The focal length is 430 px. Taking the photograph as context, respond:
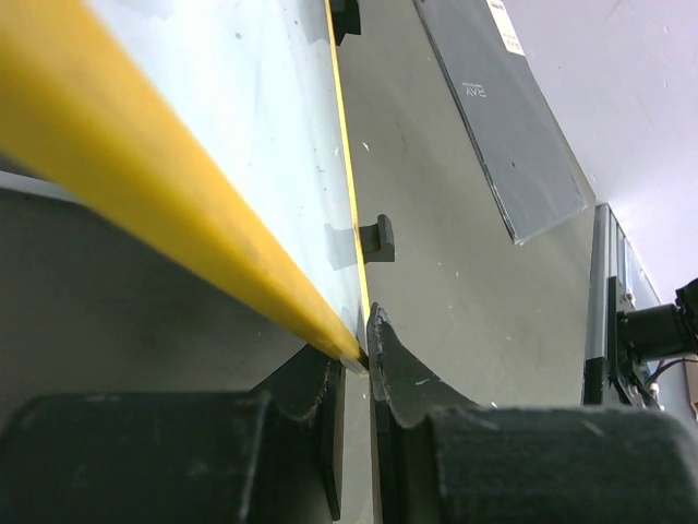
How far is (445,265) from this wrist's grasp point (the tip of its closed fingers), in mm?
148

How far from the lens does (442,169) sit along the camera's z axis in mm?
323

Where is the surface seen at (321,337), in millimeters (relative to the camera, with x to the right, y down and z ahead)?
(-7, 16, 90)

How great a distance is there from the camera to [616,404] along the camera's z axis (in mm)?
432

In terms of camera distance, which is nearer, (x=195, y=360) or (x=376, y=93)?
(x=195, y=360)

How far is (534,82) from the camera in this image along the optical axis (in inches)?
21.39

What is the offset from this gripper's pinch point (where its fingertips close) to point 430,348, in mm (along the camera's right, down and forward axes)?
(42, 30, 95)

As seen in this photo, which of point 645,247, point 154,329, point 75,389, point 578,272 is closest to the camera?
point 75,389

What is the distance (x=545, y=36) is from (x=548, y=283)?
0.45 meters

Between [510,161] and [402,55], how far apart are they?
158mm

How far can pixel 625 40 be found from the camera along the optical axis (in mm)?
612

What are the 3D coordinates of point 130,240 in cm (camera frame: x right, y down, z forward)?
(-7.5, -0.7, 14.2)

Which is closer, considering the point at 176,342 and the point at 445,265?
the point at 176,342

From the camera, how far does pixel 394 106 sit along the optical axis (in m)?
0.30

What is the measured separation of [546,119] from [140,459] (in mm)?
597

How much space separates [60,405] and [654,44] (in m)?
0.79

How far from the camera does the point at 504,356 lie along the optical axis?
12.01 inches

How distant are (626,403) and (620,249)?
1.041ft

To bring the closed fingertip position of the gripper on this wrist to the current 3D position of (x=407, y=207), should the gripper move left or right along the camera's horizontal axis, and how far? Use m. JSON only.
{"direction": "right", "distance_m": 0.033}

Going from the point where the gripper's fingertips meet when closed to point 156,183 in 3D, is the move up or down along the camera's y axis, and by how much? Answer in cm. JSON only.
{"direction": "up", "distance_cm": 2.7}

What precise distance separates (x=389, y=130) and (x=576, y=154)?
1.858 ft

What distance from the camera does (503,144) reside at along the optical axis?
0.42m

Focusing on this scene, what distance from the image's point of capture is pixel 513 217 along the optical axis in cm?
38.9

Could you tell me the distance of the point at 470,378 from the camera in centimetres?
26.5

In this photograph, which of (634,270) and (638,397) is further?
(634,270)

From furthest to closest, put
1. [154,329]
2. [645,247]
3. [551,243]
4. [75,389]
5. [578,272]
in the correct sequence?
1. [645,247]
2. [578,272]
3. [551,243]
4. [154,329]
5. [75,389]

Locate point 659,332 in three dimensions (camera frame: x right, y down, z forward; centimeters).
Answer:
(35.0, 8.0, 48.4)
